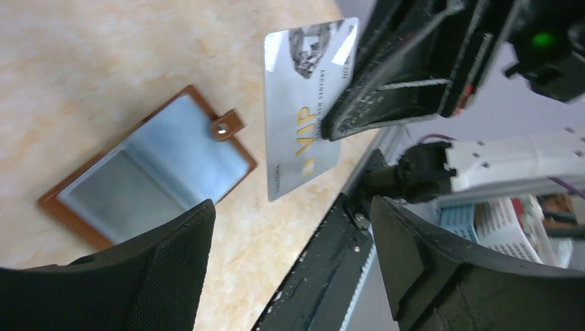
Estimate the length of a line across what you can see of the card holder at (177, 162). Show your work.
Physical span ≈ 16.3 cm
Opposite edges: (80, 236), (238, 116)
Apparent span = √((238 − 80)² + (236 − 116)²) = 198 px
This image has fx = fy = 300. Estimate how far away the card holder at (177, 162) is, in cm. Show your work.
Distance from the camera = focal length × physical span / apparent span = 300 × 16.3 / 198 = 24.7 cm
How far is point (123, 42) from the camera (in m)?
0.274
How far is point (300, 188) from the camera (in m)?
0.418
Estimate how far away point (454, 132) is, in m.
0.739
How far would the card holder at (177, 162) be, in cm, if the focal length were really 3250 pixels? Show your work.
Distance from the camera = focal length × physical span / apparent span = 3250 × 16.3 / 198 = 267.6 cm
